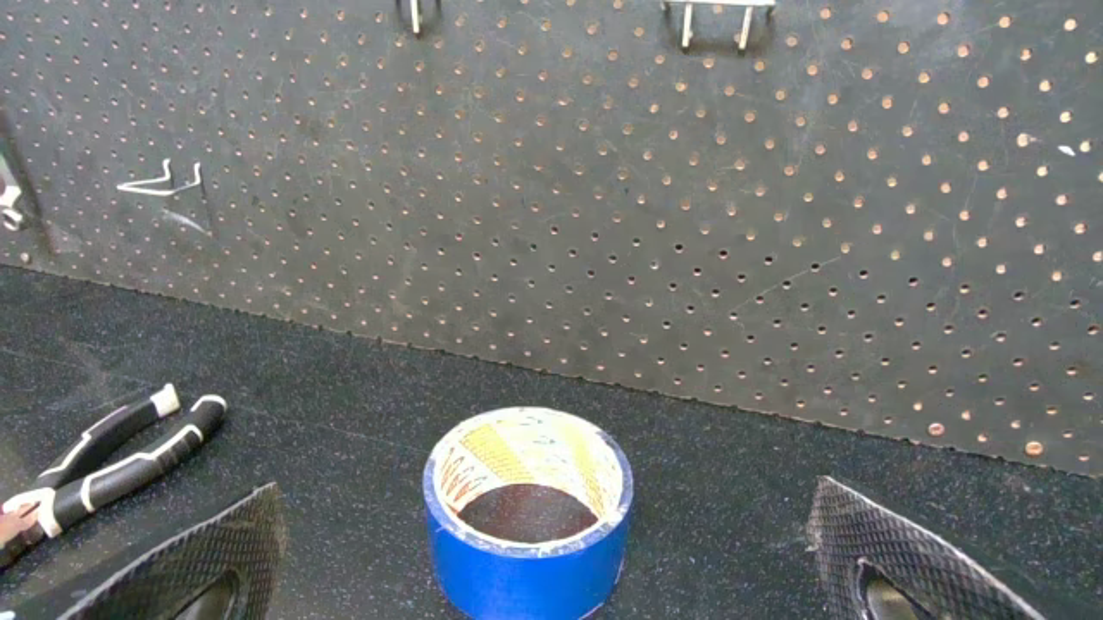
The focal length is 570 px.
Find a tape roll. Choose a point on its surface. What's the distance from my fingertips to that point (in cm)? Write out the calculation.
Where the fingertips would meet: pixel (550, 488), depth ~ 9.9 cm
Tape roll: pixel (529, 446), depth ~ 29.8 cm
Forward = object depth - fingertip depth = 29.8 - 9.9 = 19.9 cm
Right of the fingertips ~ -1.0 cm
Down from the fingertips ~ 3.9 cm
Straight-line distance = sqrt(forward**2 + right**2 + down**2) = sqrt(19.9**2 + (-1.0)**2 + 3.9**2) = 20.3 cm
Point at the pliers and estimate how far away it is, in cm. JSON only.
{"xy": [74, 489], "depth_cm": 28.1}
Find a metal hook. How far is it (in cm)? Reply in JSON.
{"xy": [135, 186], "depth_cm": 43.2}
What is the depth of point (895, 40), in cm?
26.5
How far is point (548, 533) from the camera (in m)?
0.29
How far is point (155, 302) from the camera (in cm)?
46.4
